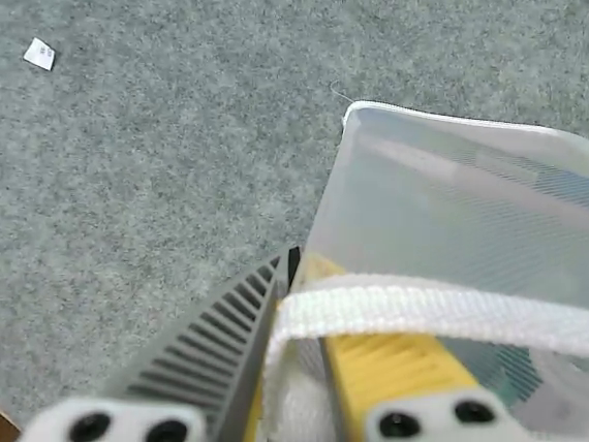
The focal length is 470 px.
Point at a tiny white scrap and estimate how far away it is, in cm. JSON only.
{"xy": [40, 53], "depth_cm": 24.4}
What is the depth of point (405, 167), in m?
0.192
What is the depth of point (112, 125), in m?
0.252
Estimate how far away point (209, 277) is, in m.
0.267
